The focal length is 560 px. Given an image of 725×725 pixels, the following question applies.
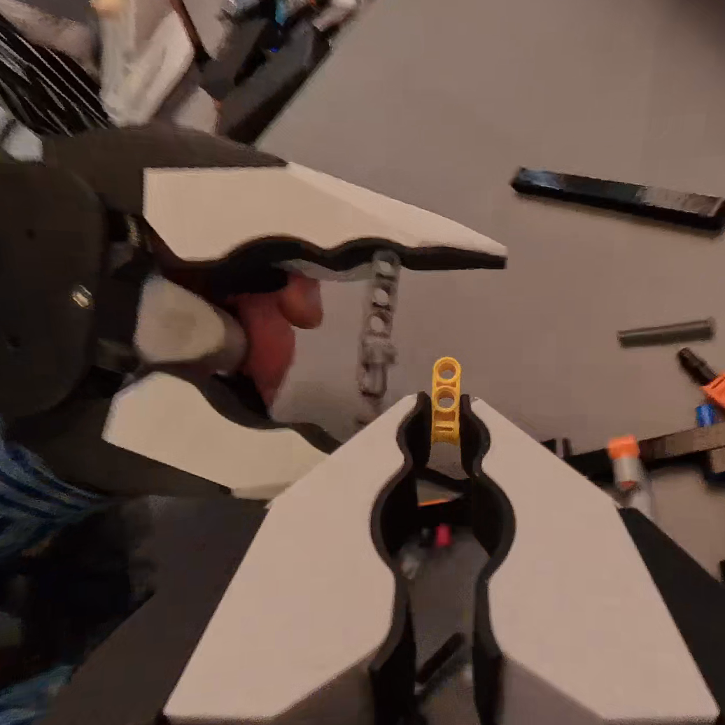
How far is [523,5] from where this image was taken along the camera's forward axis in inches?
13.23

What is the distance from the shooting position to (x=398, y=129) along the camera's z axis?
0.371 meters

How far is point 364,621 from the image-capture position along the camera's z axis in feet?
0.232

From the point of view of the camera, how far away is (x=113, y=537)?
180.0cm

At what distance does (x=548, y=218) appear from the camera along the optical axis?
9.86 inches

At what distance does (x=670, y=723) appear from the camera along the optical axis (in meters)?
0.053

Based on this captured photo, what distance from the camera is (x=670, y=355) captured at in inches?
7.16

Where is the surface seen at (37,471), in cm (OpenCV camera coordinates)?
(-14.1, 5.3, 27.2)

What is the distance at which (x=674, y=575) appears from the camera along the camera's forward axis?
0.236 feet

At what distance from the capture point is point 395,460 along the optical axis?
10.4cm
